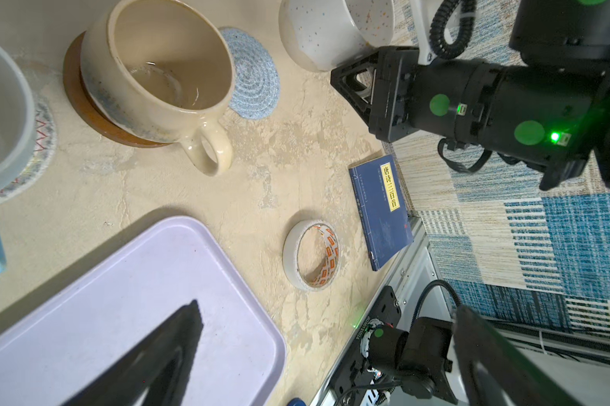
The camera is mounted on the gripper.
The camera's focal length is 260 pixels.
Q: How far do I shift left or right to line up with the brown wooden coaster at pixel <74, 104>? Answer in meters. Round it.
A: Left 0.20 m.
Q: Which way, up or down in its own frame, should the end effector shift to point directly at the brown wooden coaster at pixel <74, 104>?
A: Up.
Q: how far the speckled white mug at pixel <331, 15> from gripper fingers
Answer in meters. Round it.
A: 0.22 m.
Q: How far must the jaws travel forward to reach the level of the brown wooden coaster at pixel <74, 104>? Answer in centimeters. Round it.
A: 16 cm.
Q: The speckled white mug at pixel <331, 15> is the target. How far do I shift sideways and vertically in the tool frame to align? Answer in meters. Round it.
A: Right 0.01 m and up 0.10 m.
